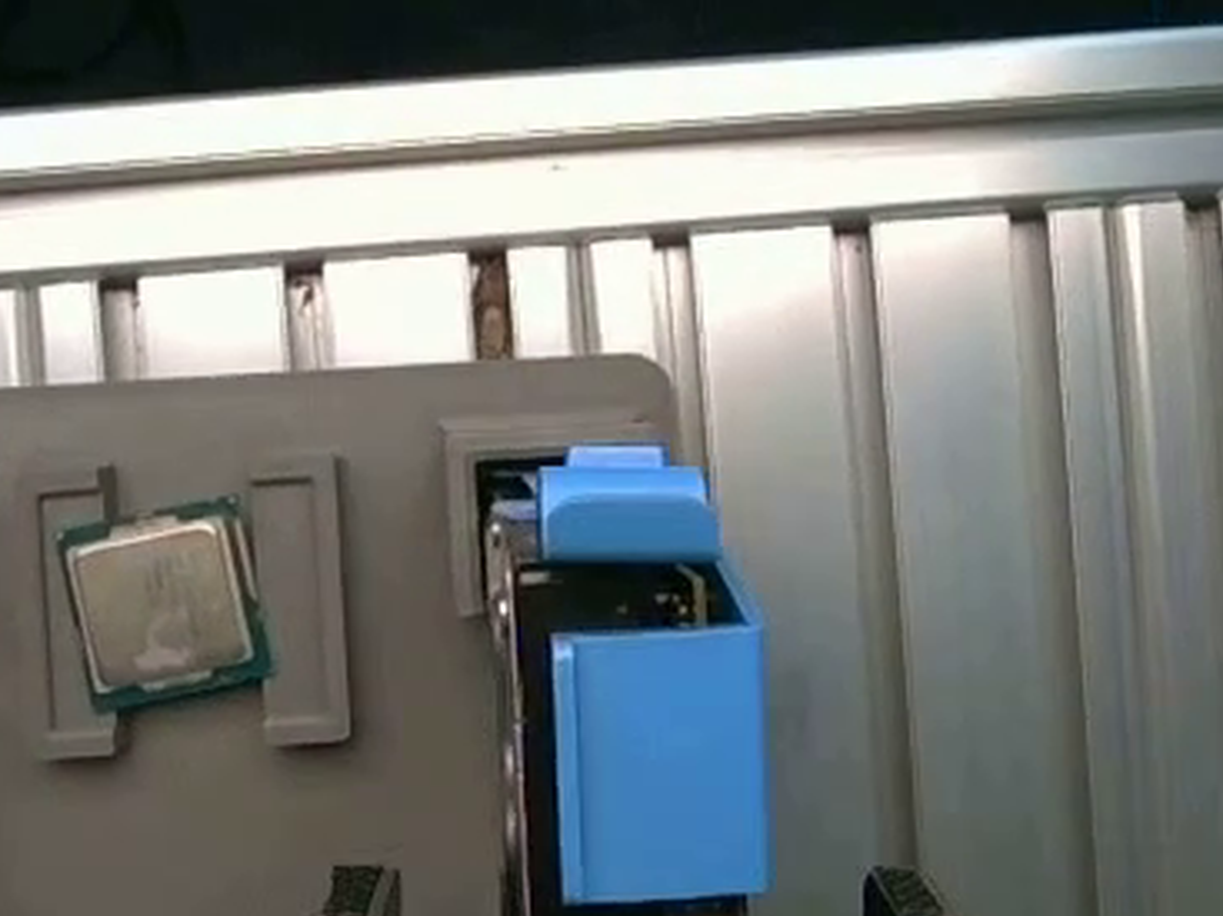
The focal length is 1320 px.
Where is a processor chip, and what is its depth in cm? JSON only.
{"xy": [158, 584], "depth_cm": 26.3}
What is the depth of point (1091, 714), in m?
0.292
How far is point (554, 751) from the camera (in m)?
0.128
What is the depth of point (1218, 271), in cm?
29.4
